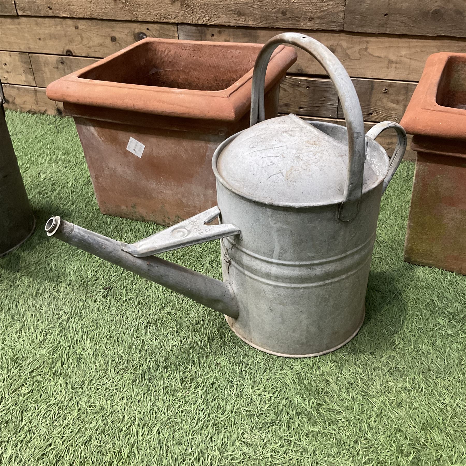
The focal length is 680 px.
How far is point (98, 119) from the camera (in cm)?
127.0
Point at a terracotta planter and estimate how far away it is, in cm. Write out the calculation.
Pixel: (162, 120)
Edges: (92, 172), (282, 45)
Size in pixels = √((282 − 92)² + (172 − 45)²) = 229 px
Actual size ≈ 43.1 cm
Distance = focal length × actual size / size in pixels = 680 × 43.1 / 229 = 128.0 cm
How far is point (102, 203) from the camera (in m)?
1.396
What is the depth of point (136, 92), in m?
1.193
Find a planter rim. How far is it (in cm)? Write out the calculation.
Pixel: (169, 97)
Edges: (46, 95), (285, 72)
Size in pixels = √((285 − 46)² + (95 − 72)²) = 240 px
Actual size ≈ 41.7 cm
Distance = focal length × actual size / size in pixels = 680 × 41.7 / 240 = 118.2 cm
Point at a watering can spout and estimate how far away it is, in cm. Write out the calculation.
Pixel: (148, 266)
Edges: (46, 223), (237, 304)
Size in pixels = √((237 − 46)² + (304 − 223)²) = 207 px
Actual size ≈ 28.4 cm
Distance = focal length × actual size / size in pixels = 680 × 28.4 / 207 = 93.3 cm
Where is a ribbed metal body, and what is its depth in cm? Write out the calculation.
Pixel: (297, 272)
Edges: (285, 208), (312, 355)
Size in pixels = √((312 − 285)² + (355 − 208)²) = 149 px
Actual size ≈ 21.1 cm
Distance = focal length × actual size / size in pixels = 680 × 21.1 / 149 = 96.3 cm
